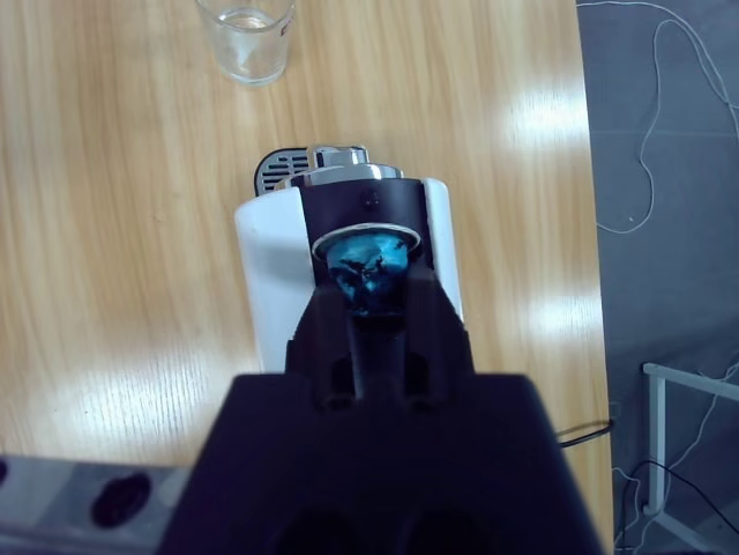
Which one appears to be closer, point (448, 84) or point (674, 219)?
point (448, 84)

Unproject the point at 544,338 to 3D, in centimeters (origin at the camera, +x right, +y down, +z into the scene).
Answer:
(20.8, 5.6, 43.2)

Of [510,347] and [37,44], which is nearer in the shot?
[37,44]

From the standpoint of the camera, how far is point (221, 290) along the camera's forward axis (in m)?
0.315

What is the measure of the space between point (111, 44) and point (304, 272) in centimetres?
31.8

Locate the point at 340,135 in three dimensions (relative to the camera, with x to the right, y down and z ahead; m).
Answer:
(-0.039, -0.157, 0.340)

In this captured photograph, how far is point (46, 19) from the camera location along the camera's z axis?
260mm

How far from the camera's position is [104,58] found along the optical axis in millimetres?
276

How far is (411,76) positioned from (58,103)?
0.317 m

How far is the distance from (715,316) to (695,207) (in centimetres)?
56.6

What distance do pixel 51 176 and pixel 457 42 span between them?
0.408 meters

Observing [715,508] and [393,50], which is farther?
[715,508]

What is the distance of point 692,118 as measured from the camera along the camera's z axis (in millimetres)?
1568

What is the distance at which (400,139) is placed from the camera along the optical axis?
360mm

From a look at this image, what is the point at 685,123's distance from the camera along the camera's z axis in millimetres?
1554

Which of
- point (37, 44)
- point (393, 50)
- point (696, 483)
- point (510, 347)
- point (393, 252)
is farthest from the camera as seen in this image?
point (696, 483)

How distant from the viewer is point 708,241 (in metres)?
1.646

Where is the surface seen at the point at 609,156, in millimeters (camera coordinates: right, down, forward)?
(962, -573, 1425)

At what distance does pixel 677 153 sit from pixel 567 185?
167.4cm

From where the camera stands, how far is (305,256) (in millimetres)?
125

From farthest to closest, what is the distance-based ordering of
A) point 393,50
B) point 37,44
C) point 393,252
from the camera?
1. point 393,50
2. point 37,44
3. point 393,252

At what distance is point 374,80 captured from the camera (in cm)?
34.8

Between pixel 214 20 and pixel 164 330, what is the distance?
246 mm
